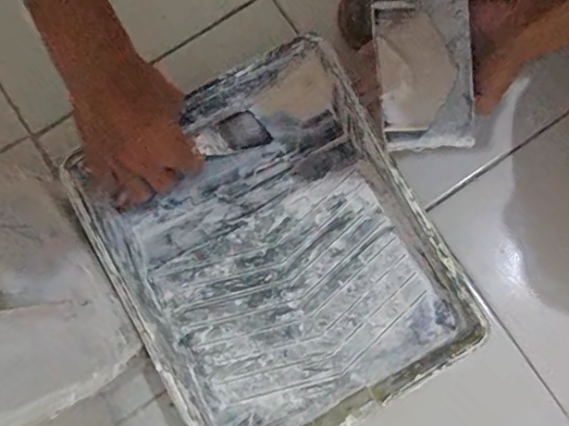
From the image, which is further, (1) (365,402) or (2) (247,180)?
(2) (247,180)

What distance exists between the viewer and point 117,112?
42.9cm

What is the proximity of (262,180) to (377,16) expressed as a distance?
211 mm

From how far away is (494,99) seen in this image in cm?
41.6

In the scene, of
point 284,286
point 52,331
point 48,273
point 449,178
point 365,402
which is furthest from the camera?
point 449,178

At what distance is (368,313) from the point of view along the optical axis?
0.495 metres

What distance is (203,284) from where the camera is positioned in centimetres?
51.8

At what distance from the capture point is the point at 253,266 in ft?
1.697

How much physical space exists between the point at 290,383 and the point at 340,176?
0.209 m

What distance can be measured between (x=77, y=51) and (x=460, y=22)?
291 mm

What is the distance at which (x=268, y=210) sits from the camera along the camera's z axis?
53.1cm

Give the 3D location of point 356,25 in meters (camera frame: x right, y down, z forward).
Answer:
(0.077, -0.199, 0.545)

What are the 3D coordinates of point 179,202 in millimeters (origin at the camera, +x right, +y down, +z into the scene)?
(-108, -11, 555)

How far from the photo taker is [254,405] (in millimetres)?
491

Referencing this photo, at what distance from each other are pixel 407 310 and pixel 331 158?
0.563 feet

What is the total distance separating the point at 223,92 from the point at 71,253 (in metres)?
0.202

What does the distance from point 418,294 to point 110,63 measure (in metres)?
0.337

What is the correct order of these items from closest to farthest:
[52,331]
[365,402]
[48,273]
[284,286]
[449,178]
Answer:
[52,331] → [48,273] → [365,402] → [284,286] → [449,178]

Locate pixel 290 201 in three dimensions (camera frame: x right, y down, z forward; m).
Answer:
(0.006, -0.011, 0.530)

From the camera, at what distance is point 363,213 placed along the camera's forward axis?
0.515m

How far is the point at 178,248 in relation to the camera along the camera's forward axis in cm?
53.6

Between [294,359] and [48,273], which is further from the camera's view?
[294,359]

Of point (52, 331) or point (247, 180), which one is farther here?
point (247, 180)
